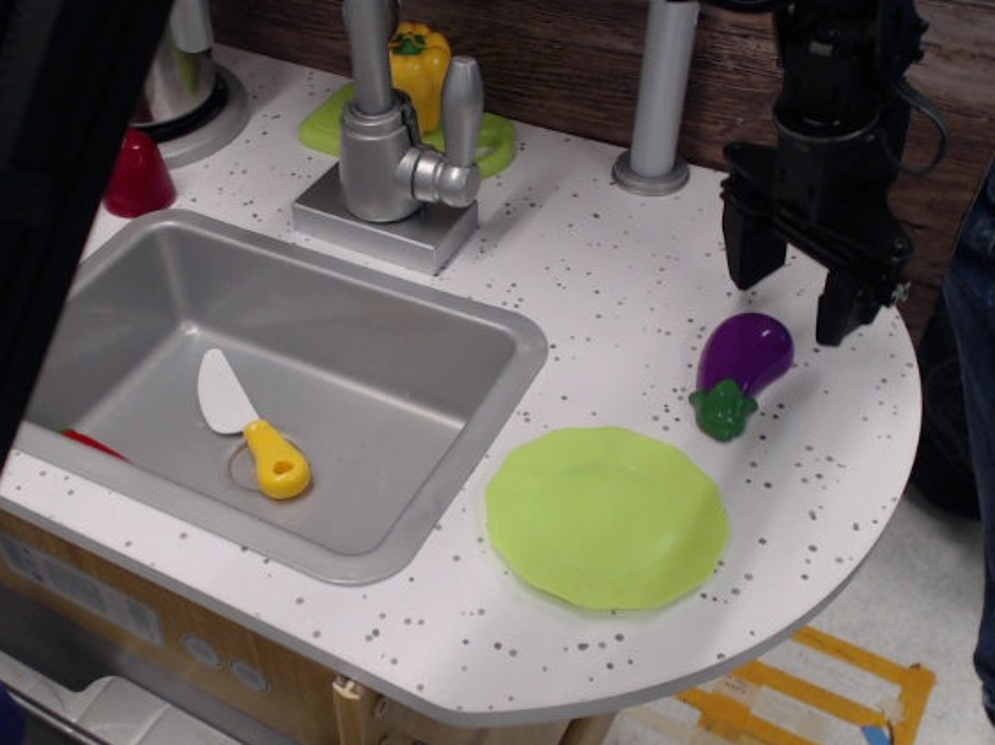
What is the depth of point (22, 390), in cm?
18.0
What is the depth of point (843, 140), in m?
0.416
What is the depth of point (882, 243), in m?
0.437
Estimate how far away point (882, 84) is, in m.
0.402
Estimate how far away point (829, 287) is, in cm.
46.1
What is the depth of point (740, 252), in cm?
50.6
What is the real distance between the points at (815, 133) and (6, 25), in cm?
34.0
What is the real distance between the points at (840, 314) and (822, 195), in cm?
5.4
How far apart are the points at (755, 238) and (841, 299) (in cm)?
6.2
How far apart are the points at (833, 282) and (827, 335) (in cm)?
3.3
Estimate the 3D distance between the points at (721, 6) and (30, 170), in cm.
24.2
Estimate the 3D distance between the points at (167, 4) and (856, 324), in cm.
39.9
